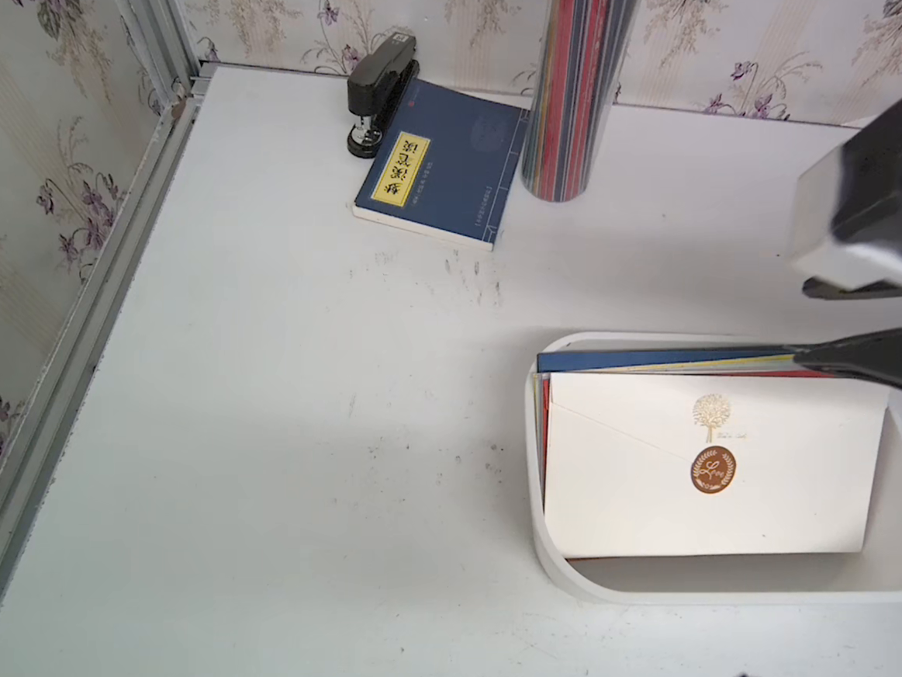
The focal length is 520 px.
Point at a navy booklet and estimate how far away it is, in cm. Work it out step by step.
Position in the image: (442, 174)
Edge pixels: (382, 146), (512, 183)
Size in pixels = √((512 - 382)² + (183 - 146)²) = 135 px
True size ≈ 12.7 cm
Distance from the camera = focal length × true size / size in pixels = 520 × 12.7 / 135 = 48.9 cm
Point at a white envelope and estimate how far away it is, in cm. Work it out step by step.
Position in the image: (628, 504)
Edge pixels: (713, 554), (717, 377)
Size in pixels = √((717 - 713)² + (554 - 377)²) = 177 px
True size ≈ 10.8 cm
Distance from the camera = focal length × true size / size in pixels = 520 × 10.8 / 177 = 31.7 cm
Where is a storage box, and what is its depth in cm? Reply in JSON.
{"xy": [892, 571], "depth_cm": 32.7}
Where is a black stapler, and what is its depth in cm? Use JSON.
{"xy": [385, 71], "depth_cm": 48.4}
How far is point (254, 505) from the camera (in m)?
0.345
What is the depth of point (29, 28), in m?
0.399
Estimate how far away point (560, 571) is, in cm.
29.6
